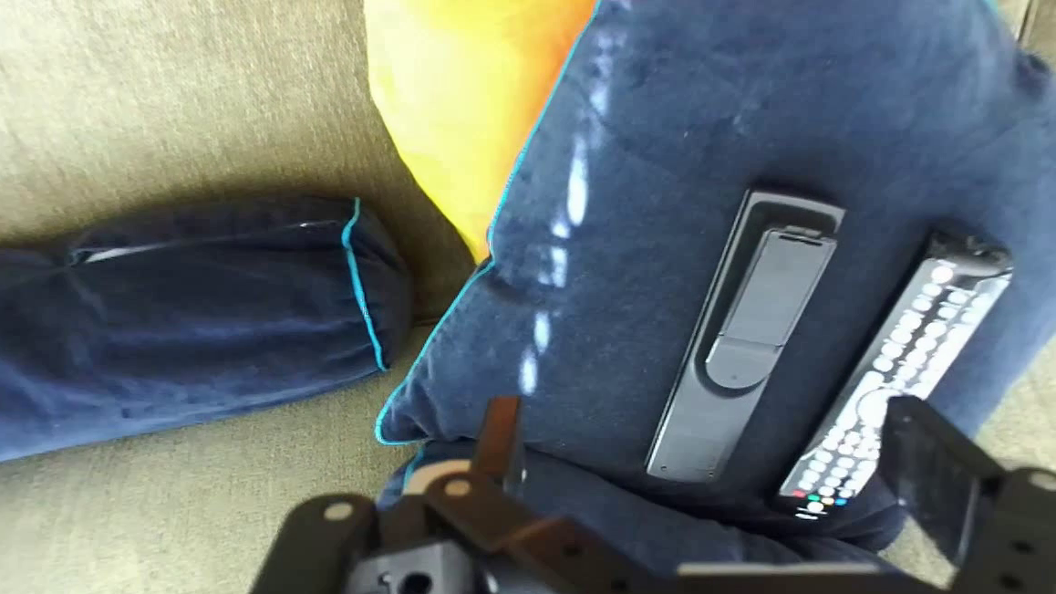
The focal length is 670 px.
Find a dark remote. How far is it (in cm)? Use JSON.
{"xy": [961, 276], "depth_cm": 34.1}
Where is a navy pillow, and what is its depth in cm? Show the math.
Position in the image: (207, 311)
Endpoints: (168, 208), (209, 419)
Size in pixels = √((209 - 168)² + (419 - 208)²) = 215 px
Actual size ≈ 17.7 cm
Depth = focal length × actual size / size in pixels = 670 × 17.7 / 215 = 55.2 cm
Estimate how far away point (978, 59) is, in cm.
34.4
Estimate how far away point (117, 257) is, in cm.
52.4
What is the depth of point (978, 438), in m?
0.591
